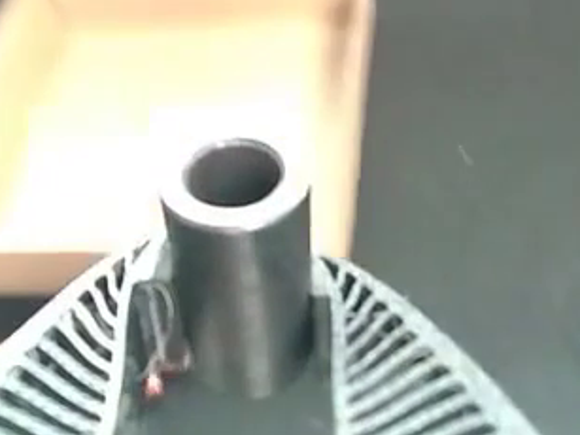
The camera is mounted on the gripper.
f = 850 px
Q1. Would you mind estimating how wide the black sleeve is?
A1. 19 mm

